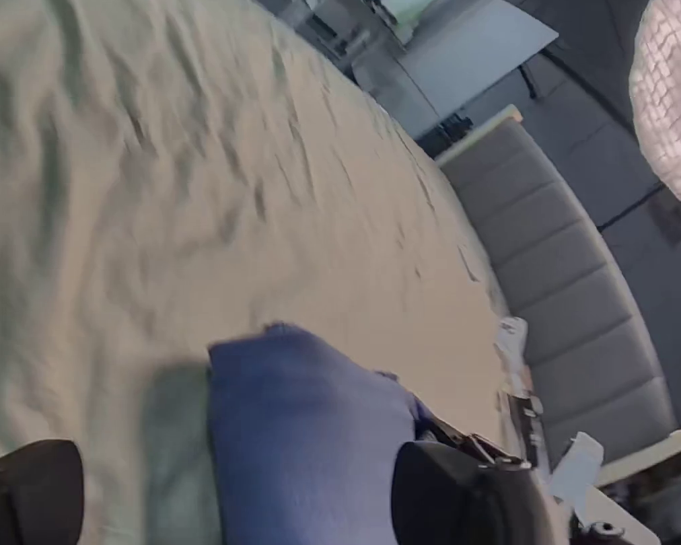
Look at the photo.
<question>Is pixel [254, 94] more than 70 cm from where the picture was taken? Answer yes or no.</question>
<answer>no</answer>
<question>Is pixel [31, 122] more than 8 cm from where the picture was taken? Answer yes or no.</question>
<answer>yes</answer>
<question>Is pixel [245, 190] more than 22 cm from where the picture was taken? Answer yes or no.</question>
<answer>yes</answer>
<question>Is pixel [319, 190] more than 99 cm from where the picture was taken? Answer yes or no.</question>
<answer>no</answer>
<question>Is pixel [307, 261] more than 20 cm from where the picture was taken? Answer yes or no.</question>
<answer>yes</answer>
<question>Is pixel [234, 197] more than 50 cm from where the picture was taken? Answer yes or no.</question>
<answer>no</answer>
